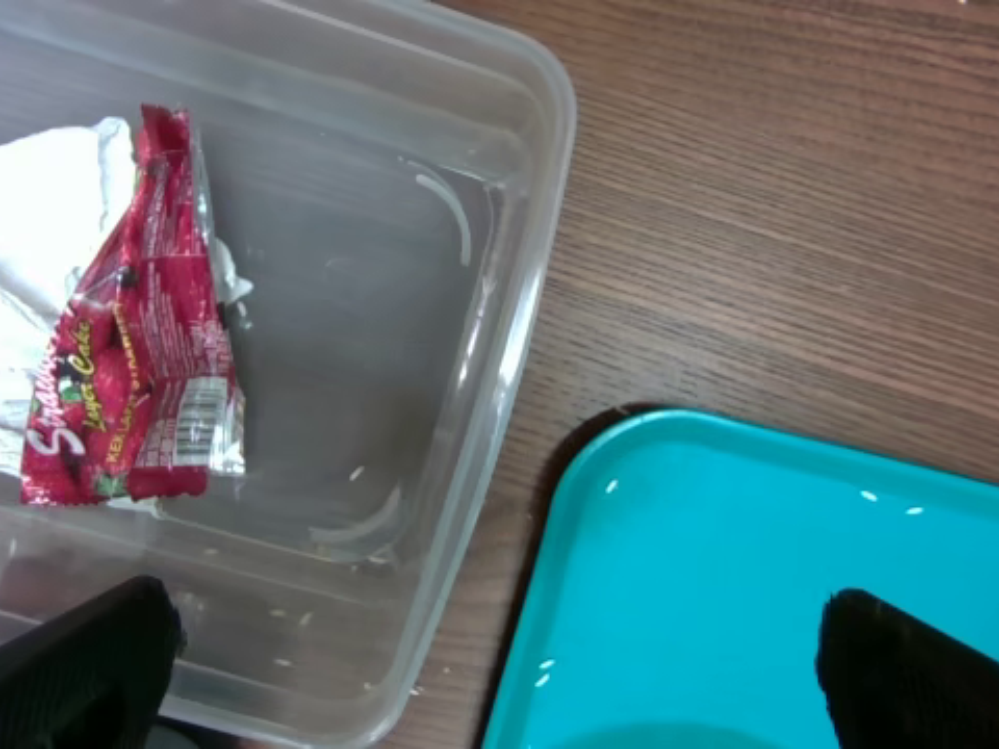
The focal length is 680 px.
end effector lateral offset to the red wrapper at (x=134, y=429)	left by 12.4 cm
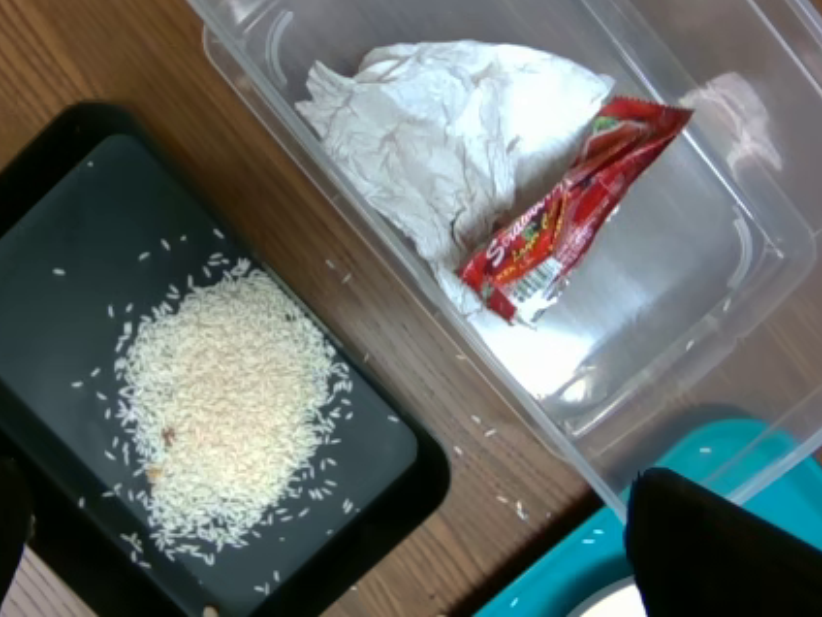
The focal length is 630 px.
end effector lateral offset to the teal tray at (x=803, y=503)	right by 27.4 cm
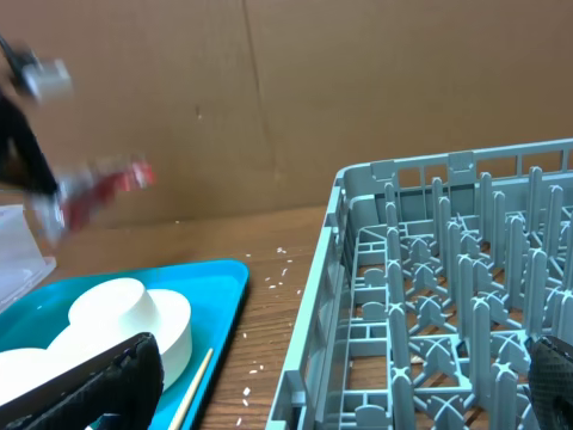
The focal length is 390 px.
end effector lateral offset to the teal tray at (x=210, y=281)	left by 16.6 cm
